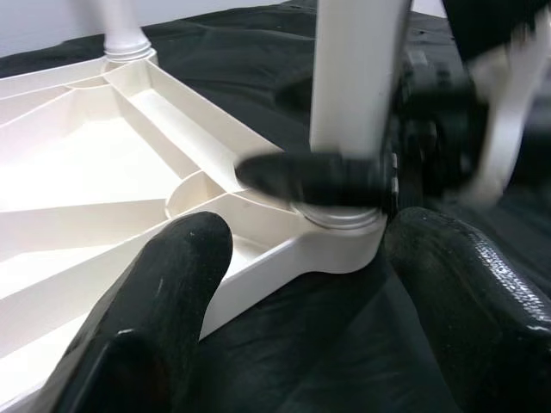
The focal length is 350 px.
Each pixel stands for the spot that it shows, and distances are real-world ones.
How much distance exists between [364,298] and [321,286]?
0.024 m

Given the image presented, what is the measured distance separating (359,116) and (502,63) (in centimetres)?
5.2

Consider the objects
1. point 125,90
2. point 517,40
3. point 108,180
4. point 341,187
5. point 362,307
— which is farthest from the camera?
point 125,90

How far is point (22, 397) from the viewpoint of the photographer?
10.5 centimetres

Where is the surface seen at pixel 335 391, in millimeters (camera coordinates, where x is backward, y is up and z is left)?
(-150, -79, -24)

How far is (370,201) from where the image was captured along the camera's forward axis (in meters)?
0.146

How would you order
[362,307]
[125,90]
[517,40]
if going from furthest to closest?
[125,90], [362,307], [517,40]

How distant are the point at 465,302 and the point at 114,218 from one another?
18.3cm

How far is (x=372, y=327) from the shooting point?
0.175m

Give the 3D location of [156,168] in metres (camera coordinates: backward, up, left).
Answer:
(-0.258, 0.028, 0.090)

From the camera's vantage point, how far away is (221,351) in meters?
0.165

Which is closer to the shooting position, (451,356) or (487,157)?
(451,356)

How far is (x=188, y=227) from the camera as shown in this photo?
82 millimetres

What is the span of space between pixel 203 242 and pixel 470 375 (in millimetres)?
60

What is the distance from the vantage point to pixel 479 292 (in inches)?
2.44

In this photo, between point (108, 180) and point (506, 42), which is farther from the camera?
point (108, 180)

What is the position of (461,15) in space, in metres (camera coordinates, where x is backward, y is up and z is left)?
(-0.113, 0.061, -0.059)

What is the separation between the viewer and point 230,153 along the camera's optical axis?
0.269 metres

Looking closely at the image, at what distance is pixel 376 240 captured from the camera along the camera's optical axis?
0.182 meters

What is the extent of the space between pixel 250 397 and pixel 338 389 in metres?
0.038

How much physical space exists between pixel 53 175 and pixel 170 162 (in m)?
0.084

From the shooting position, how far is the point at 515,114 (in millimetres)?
121

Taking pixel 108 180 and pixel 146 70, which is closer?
pixel 108 180
